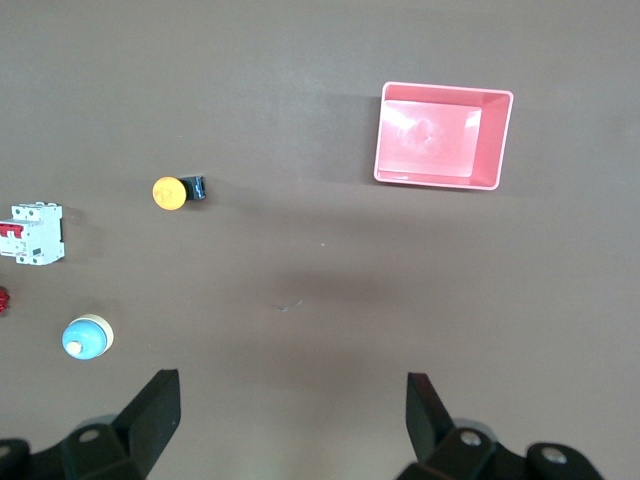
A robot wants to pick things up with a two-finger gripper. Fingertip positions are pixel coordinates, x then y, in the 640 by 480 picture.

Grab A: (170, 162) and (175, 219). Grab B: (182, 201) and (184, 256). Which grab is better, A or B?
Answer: A

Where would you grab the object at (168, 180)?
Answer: [[171, 168], [185, 214]]

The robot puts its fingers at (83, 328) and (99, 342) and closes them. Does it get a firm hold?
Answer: No

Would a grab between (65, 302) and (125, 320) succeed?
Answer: No

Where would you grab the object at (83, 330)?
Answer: [[73, 313], [110, 354]]

